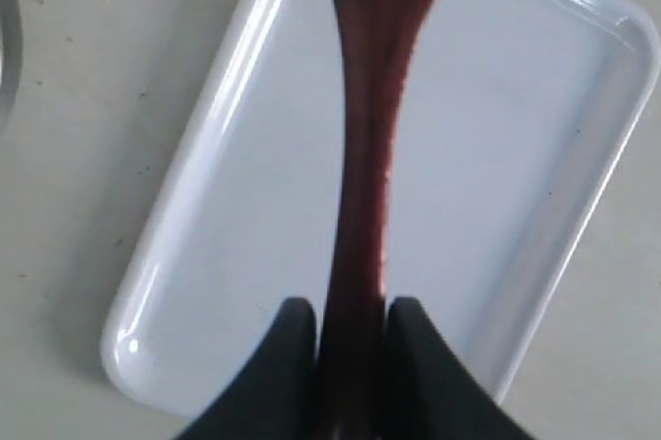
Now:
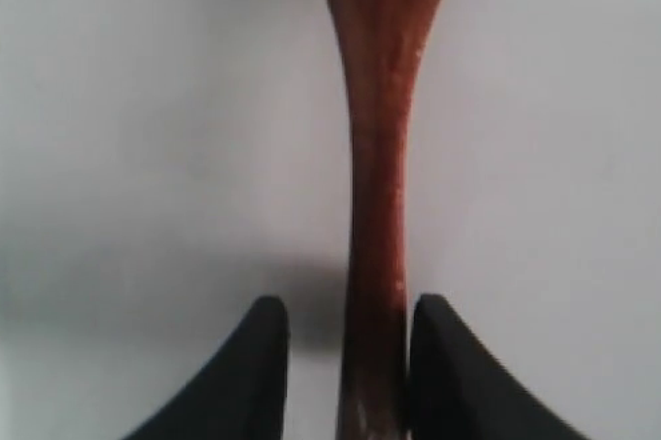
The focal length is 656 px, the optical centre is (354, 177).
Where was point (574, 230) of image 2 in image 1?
[437, 219]
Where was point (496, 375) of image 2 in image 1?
on the gripper
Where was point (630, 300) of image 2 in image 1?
[453, 253]
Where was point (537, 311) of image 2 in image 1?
[418, 252]
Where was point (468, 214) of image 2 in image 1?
[401, 204]
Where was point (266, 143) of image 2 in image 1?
[335, 161]
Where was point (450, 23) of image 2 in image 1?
[409, 132]
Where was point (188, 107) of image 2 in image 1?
[311, 142]
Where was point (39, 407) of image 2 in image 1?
[198, 263]
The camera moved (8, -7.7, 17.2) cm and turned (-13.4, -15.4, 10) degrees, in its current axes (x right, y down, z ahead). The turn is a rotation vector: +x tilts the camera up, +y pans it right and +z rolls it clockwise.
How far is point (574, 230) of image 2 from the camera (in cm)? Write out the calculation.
Match in image 1: (437, 219)
Lens distortion: small
With the camera's turn undone = (437, 219) rotated by (13.4, 15.4, -10) degrees = (623, 28)
Parallax in y = 28 - 230 = -202 px
Pixels from centre = 28 - 177 = -149 px
Depth = (focal length * move down - pixels from centre * move ahead) / parallax = (656 * (-7.7) - (-149) * 17.2) / (-202) = (-5051.2 - (-2562.8)) / (-202) = -2488.4 / (-202) = 12.3 cm
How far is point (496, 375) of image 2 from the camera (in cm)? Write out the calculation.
Match in image 1: it moves with the camera, so can't triangulate
Estimated depth: about 9.1 cm
